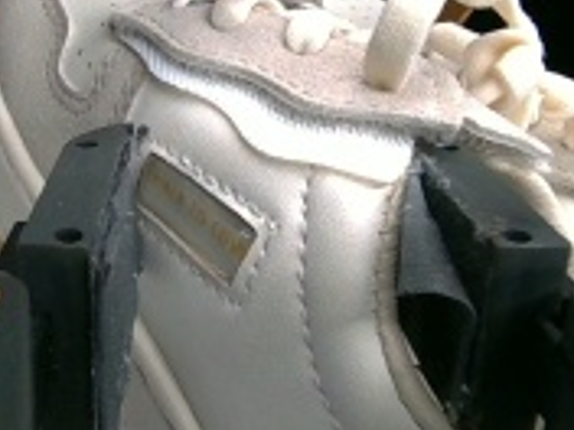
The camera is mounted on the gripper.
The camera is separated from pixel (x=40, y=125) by 0.12 metres.
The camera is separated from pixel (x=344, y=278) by 0.09 metres.
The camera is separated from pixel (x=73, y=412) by 0.08 metres.
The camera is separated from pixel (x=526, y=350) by 0.08 metres.
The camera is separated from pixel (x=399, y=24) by 0.10 metres.
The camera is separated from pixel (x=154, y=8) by 0.13 metres.
